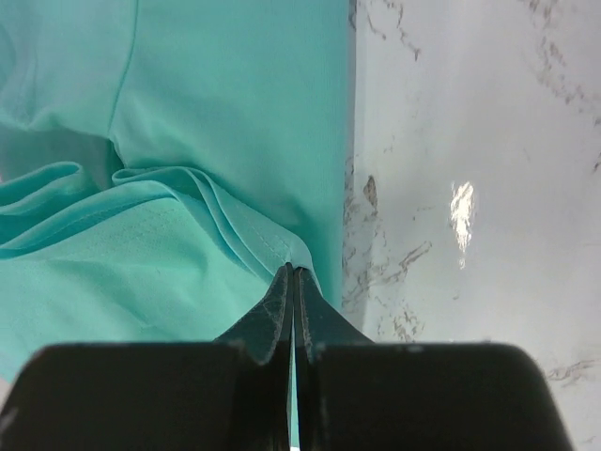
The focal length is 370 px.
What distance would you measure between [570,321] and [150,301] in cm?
22.3

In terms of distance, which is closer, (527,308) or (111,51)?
(527,308)

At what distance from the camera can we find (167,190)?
0.647 ft

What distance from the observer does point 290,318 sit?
0.094 meters

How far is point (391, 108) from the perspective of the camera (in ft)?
0.539

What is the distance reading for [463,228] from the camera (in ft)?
0.557

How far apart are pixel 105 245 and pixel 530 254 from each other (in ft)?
0.730

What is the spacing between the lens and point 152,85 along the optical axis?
0.195 meters

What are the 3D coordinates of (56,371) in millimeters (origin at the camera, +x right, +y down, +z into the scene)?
(-22, 13, 32)

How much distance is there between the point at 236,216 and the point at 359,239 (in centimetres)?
6.4

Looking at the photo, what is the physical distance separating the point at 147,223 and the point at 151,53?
0.091 m

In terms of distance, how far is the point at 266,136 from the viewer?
0.186m

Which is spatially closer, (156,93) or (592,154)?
(592,154)

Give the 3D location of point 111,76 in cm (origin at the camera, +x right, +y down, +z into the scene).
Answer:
(-10.4, -8.3, 20.1)

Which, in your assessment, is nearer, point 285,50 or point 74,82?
point 285,50

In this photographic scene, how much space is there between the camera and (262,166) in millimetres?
190

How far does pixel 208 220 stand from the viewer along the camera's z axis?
7.79 inches

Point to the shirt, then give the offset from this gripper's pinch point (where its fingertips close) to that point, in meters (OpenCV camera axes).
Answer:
(236, 113), offset (-0.030, -0.078, 0.038)
